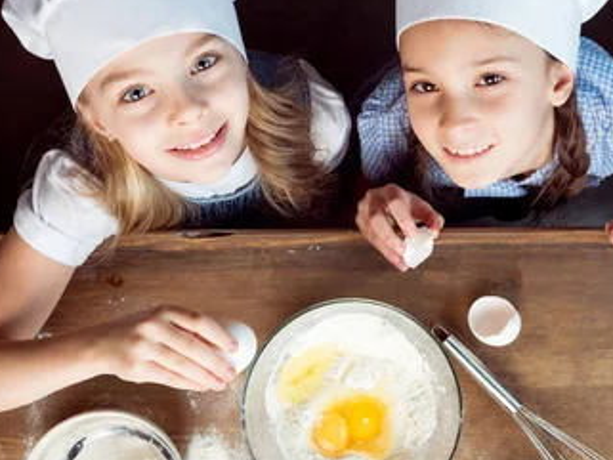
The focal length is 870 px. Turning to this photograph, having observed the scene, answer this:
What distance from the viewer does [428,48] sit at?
1.03m

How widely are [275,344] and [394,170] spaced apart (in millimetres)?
455

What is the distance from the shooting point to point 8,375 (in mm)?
1023

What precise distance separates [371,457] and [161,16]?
564mm

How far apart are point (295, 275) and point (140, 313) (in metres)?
0.21

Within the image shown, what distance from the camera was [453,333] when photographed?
1.08m

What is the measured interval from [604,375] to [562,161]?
0.34 metres

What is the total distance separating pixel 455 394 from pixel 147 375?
1.15ft

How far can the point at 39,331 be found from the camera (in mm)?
1101

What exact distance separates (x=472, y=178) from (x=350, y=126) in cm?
29

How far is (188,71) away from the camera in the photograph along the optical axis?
103 centimetres

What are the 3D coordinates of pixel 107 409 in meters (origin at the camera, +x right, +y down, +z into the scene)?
(-0.24, 0.22, 1.06)

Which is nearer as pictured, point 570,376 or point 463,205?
point 570,376

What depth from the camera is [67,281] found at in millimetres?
1122

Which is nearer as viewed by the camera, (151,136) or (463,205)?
(151,136)

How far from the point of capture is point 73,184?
116 centimetres

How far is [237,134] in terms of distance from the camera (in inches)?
43.7

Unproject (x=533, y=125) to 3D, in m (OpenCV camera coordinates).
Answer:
(0.28, -0.13, 1.08)

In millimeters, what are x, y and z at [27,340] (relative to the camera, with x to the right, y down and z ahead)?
(-345, 137, 1066)

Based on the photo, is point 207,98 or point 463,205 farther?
point 463,205

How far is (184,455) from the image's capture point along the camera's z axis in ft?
3.47
